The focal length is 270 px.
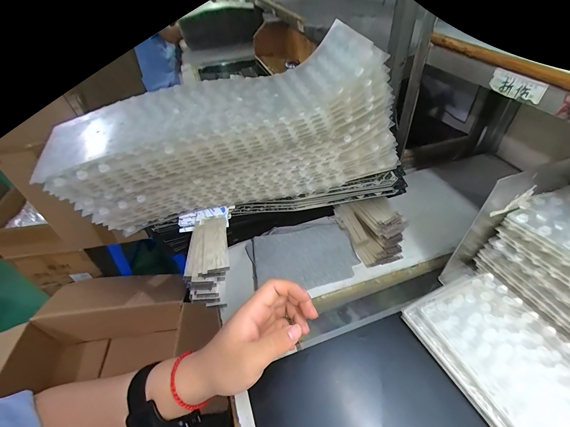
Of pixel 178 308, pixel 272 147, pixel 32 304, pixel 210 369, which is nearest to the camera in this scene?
pixel 210 369

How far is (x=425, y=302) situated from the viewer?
0.336 meters

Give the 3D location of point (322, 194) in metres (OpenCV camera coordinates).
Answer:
(0.054, -0.028, 0.393)

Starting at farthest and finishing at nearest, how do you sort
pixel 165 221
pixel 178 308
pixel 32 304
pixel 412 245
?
pixel 32 304, pixel 178 308, pixel 412 245, pixel 165 221

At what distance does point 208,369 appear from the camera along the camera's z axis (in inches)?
10.38

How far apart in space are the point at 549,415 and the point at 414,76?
444 mm

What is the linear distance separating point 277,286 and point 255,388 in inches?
4.68

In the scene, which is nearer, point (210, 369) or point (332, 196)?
point (210, 369)

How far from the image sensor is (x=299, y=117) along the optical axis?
325 millimetres

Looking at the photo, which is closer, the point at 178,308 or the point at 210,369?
the point at 210,369

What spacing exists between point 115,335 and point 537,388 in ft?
4.370

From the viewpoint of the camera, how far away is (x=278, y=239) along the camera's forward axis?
0.435 metres

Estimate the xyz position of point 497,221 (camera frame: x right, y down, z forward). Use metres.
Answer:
(0.264, 0.010, 0.338)

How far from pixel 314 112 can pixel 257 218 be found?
6.78 inches

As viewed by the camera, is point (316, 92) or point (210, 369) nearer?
point (210, 369)

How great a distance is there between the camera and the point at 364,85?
327mm

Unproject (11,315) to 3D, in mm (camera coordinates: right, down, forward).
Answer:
(-1212, 454, 1207)

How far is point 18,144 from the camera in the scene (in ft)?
1.796

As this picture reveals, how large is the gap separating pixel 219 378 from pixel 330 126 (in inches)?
11.83

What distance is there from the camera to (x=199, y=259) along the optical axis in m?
0.339

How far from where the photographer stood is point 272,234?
1.454 feet

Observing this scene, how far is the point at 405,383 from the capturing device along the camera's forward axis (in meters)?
0.296

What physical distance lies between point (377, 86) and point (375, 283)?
26.1cm
